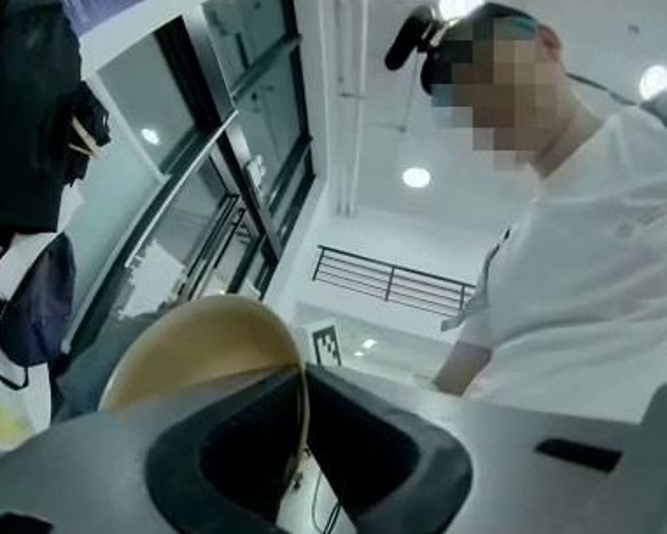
the surface at (167, 196) z distance from camera: 1.46 m
additional distance the surface at (382, 310) beyond the surface at (58, 118): 4.54 m
lens-to-surface at (401, 116) distance: 3.87 m
spatial distance the surface at (167, 196) to the surface at (401, 116): 3.82 m
